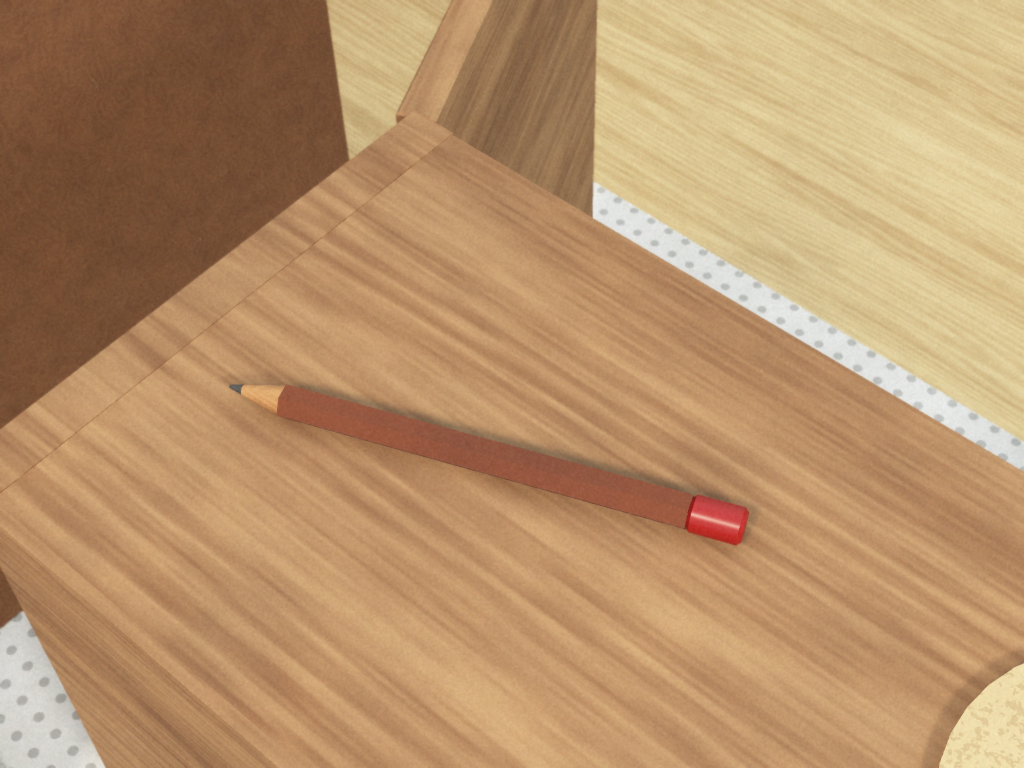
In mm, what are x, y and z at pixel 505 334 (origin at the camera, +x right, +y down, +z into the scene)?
(-2, -14, 463)

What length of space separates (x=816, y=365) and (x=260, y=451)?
0.16 m

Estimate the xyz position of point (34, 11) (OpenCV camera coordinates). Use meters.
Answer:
(-0.260, -0.203, 0.866)

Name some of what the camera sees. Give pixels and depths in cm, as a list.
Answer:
- pencil (505, 461): 42.3 cm

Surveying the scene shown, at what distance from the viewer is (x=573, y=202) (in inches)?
31.24

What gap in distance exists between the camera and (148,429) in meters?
0.44

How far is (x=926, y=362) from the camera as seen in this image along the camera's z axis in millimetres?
1683

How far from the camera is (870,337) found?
1.71 metres

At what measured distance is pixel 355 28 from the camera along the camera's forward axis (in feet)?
6.71

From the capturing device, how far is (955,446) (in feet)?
1.42

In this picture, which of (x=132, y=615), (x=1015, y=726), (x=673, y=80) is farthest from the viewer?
(x=673, y=80)

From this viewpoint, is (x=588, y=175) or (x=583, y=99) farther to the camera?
(x=588, y=175)

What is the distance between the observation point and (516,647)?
399 millimetres

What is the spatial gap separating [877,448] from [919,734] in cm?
8.5

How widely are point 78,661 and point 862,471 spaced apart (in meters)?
0.23

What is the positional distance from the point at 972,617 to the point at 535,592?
110 mm

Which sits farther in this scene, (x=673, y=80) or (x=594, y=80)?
(x=673, y=80)

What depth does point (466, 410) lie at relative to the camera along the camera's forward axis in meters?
0.45
